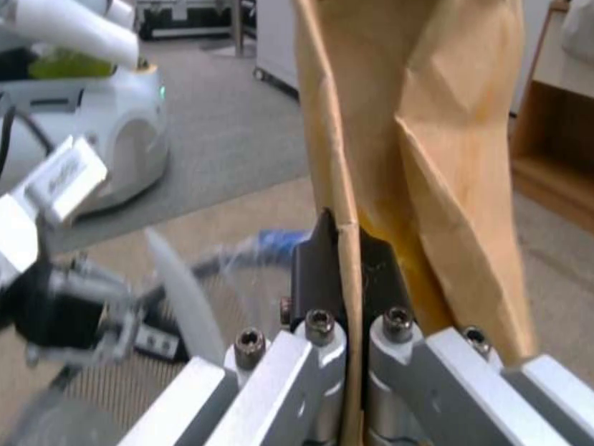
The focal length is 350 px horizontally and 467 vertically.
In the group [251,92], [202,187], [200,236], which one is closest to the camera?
[200,236]

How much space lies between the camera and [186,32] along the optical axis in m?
2.710

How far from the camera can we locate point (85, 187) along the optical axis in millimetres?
227

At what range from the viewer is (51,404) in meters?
0.207

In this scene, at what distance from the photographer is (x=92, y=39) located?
2.749 ft

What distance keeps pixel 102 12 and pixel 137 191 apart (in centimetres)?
36.2

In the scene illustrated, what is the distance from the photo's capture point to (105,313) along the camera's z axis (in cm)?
22.2

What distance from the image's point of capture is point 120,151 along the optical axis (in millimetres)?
958

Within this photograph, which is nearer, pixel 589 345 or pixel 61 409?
pixel 61 409

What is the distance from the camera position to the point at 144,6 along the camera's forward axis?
8.317 ft

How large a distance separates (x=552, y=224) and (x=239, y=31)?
7.194 ft

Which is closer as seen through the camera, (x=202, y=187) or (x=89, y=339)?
(x=89, y=339)

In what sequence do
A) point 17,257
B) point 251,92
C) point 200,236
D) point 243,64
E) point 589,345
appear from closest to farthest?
1. point 17,257
2. point 589,345
3. point 200,236
4. point 251,92
5. point 243,64

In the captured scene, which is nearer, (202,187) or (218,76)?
(202,187)

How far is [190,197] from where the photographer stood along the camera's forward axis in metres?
1.075

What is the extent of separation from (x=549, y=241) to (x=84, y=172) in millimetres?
1145

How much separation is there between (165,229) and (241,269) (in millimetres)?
769

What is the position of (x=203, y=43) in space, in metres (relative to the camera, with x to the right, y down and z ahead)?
(-0.700, -1.014, 2.666)

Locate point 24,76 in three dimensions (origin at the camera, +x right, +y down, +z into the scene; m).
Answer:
(-0.738, -0.297, 0.962)

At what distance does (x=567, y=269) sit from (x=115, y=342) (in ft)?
3.493

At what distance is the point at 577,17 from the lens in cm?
91.4

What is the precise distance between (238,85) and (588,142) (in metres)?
1.564

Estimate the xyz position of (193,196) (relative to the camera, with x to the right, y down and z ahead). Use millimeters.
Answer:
(-315, -61, 1076)
